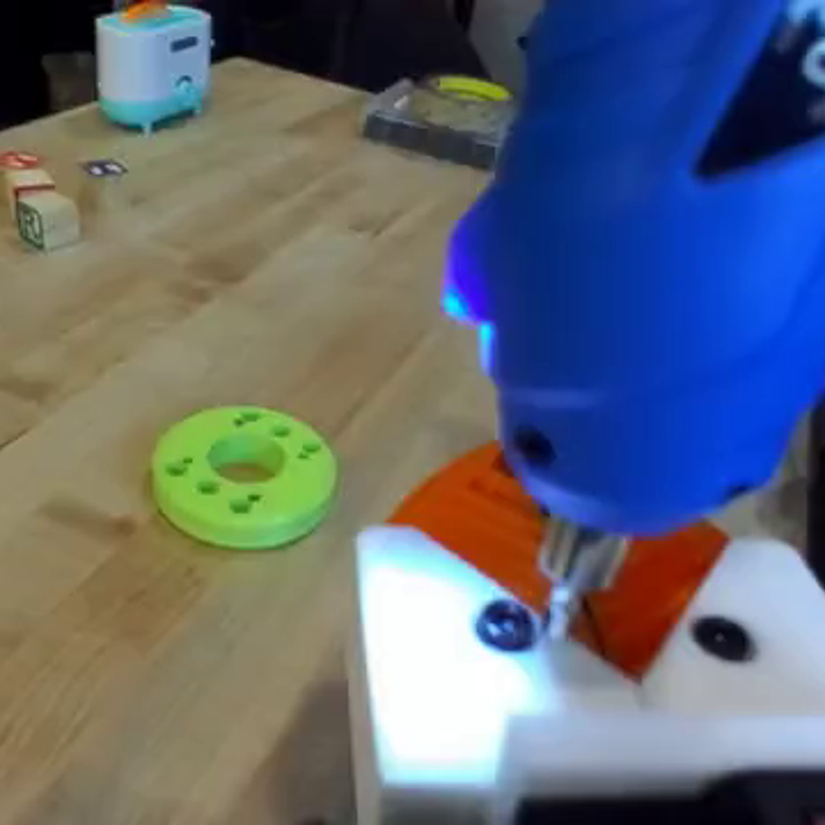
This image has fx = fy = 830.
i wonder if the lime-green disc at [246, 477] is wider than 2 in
Yep.

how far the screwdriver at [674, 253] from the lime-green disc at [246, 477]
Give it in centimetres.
The distance is about 34.3 cm.

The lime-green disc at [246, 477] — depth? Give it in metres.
About 0.419 m from the camera.

